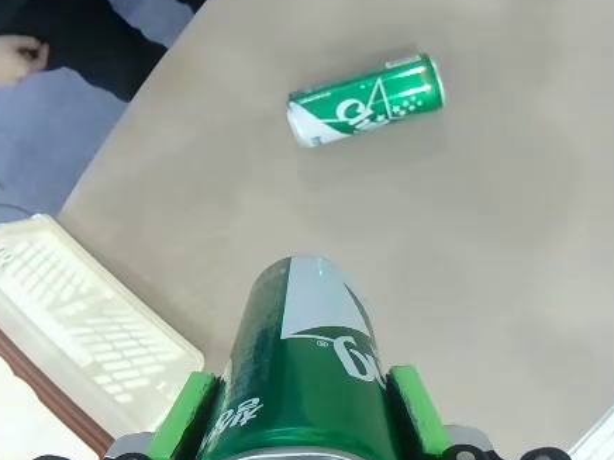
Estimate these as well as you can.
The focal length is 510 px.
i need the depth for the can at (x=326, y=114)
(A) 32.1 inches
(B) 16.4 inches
(B)
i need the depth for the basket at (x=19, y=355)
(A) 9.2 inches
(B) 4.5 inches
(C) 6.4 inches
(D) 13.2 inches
(D)
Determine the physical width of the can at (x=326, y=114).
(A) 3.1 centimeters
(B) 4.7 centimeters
(B)
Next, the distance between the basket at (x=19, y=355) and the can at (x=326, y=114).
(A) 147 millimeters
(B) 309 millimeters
(B)
